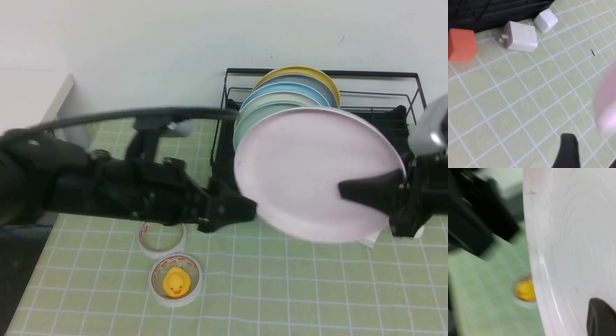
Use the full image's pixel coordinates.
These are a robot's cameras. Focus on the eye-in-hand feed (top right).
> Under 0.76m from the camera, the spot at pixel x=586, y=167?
Yes
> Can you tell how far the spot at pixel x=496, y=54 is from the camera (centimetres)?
44.1cm
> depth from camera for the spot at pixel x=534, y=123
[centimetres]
42.3cm
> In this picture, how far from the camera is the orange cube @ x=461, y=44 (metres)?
0.374m
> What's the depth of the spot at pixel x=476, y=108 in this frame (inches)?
15.1in
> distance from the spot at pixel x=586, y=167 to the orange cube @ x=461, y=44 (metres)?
0.297m
